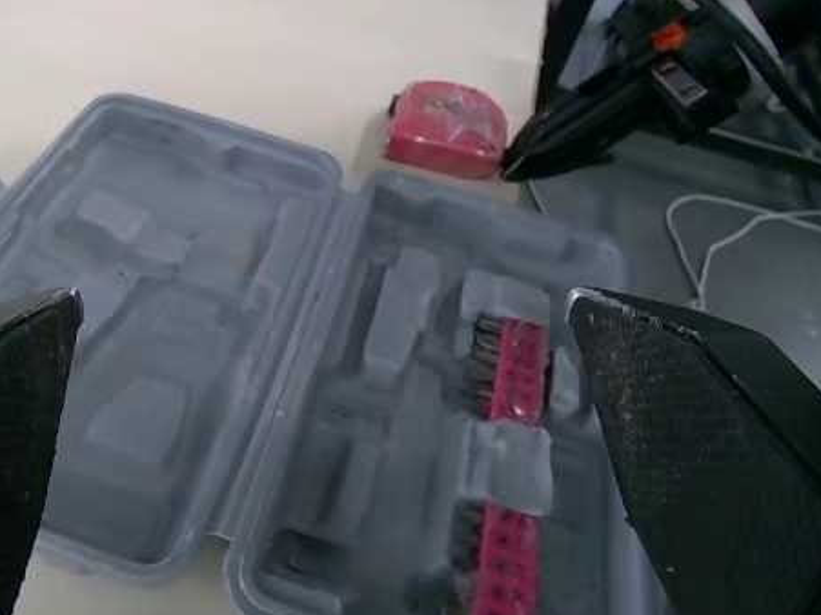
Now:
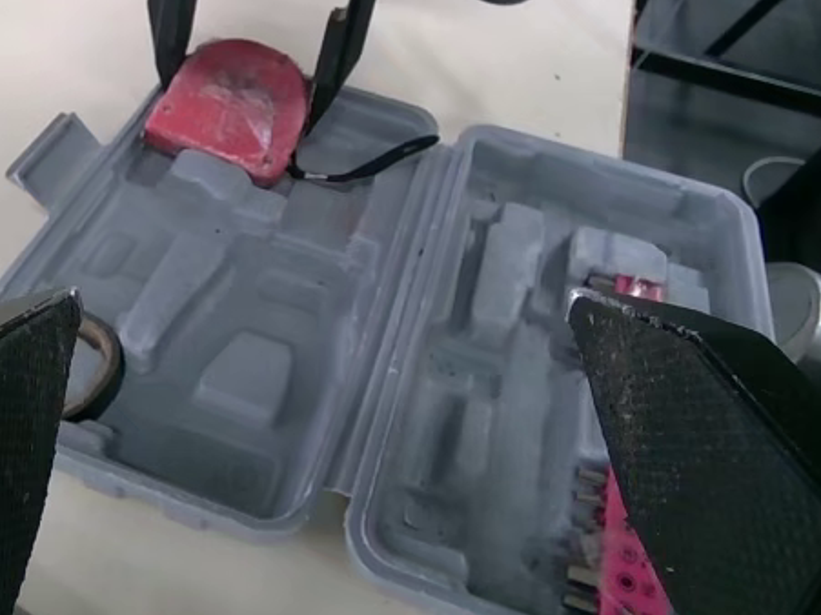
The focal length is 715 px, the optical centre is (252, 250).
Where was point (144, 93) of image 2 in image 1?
[52, 136]
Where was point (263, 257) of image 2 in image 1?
[163, 299]
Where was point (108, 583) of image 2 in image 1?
out of view
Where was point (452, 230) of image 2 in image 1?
[348, 273]
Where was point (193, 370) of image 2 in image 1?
[86, 413]
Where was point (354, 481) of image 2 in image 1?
[235, 524]
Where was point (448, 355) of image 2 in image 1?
[339, 398]
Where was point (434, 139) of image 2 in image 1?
[337, 184]
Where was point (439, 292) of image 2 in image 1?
[332, 335]
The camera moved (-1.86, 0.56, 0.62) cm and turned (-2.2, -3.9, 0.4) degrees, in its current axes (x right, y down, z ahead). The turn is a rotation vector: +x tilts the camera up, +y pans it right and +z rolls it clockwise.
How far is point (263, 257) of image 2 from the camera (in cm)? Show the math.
Match in image 1: (163, 299)
Lens distortion: small
Corrected for the turn = (163, 299) rotated by (2.2, 3.9, -0.4) degrees = (212, 272)
Parallax in x = 212 - 263 = -51 px
Pixels from centre = 212 - 252 = -40 px
Depth = (focal length * move right - pixels from centre * move ahead) / parallax = (715 * (-1.86) - (-40) * 0.62) / (-51) = (-1329.9 - (-24.8)) / (-51) = -1305.1 / (-51) = 25.6 cm
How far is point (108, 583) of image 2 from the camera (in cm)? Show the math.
Match in image 1: out of view, so can't triangulate
Estimated depth ≈ 18.7 cm
